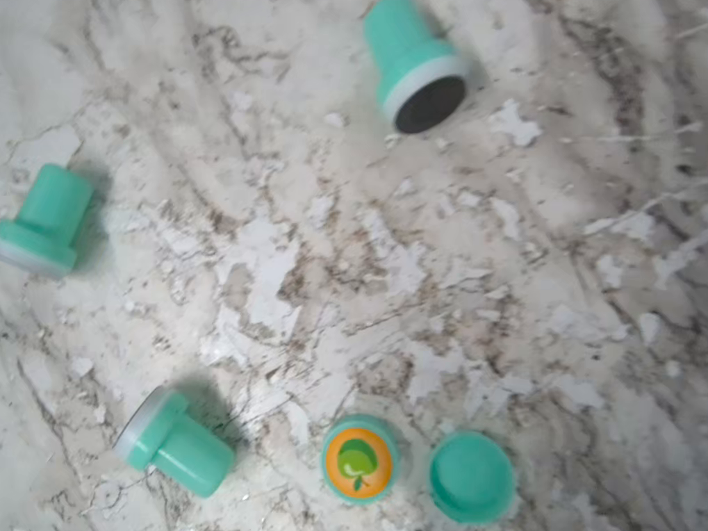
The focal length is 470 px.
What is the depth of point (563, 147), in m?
0.148
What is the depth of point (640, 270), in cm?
14.5
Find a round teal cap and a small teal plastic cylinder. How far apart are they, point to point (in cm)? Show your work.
Round teal cap: pixel (470, 464), depth ≈ 15.1 cm
Small teal plastic cylinder: pixel (192, 455), depth ≈ 15.2 cm
Offset in the image plane ≈ 9.0 cm
Depth offset = 15.2 - 15.1 = 0.1 cm
Total distance = √(offset in the image plane² + depth offset²) = √(9.0² + 0.1²) = 9.0 cm
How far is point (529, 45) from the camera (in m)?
0.149
